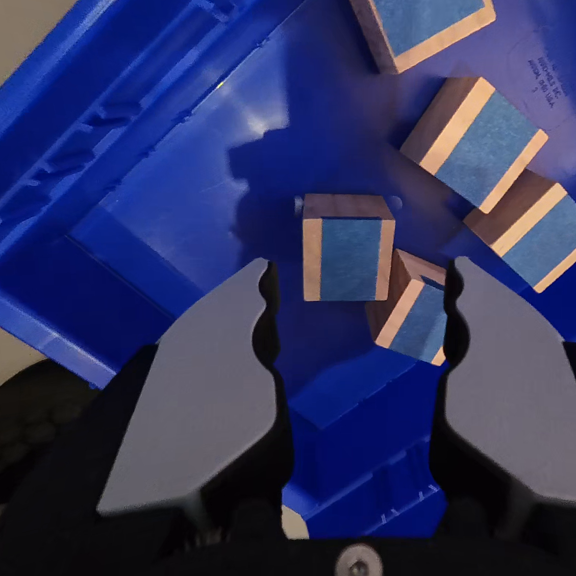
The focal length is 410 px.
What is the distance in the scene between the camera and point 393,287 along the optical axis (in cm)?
19.6

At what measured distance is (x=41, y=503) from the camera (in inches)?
2.75

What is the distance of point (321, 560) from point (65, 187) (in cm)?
14.9

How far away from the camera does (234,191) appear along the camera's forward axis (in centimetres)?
20.6

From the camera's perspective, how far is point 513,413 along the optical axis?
6.9 centimetres

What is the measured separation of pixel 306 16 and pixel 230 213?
0.304 feet

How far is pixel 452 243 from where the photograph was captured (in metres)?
0.210

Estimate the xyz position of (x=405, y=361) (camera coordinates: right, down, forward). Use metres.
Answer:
(0.076, 0.046, 0.248)

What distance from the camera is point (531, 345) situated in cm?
8.3

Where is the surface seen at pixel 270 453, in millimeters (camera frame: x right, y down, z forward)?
(-2, 29, 74)

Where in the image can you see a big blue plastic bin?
(151, 134)

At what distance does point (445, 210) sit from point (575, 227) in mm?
62

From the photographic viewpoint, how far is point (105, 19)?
0.299 ft

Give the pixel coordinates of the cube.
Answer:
[348, 251]

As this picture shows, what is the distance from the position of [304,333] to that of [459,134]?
0.448 feet

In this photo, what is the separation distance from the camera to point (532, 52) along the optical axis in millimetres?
166
